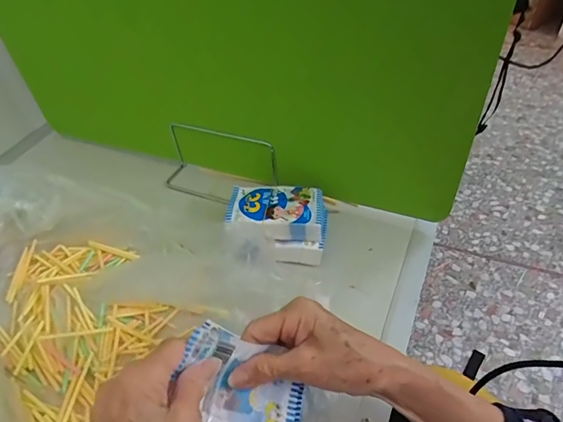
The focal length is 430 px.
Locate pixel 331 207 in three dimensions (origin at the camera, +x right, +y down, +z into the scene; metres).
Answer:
(0.062, -0.004, 0.537)

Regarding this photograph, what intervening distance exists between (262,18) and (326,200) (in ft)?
0.72

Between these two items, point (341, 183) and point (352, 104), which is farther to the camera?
point (341, 183)

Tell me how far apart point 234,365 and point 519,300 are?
910 millimetres

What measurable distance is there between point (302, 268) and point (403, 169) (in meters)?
0.15

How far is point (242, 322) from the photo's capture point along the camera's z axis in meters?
0.41

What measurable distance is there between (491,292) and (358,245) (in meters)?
0.70

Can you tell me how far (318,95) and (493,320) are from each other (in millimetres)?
772

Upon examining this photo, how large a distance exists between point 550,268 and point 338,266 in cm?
84.5

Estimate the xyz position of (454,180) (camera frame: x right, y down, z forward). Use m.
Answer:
(0.177, -0.031, 0.441)

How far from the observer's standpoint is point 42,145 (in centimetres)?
66.0

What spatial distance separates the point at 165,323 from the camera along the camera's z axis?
1.417ft

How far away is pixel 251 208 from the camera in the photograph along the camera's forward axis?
0.48m

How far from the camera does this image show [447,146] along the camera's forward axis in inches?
15.36

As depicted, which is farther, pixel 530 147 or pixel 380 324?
pixel 530 147

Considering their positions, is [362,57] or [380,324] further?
[380,324]

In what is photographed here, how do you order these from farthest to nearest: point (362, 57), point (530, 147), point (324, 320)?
point (530, 147) > point (362, 57) > point (324, 320)

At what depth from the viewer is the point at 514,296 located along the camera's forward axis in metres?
1.01

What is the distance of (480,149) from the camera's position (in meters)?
1.39

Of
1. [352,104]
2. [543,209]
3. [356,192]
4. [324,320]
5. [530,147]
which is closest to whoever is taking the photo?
[324,320]

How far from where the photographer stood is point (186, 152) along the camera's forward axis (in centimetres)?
57.9

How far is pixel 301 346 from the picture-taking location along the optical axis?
312 mm

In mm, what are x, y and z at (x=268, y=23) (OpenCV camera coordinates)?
(-14, -198, 456)
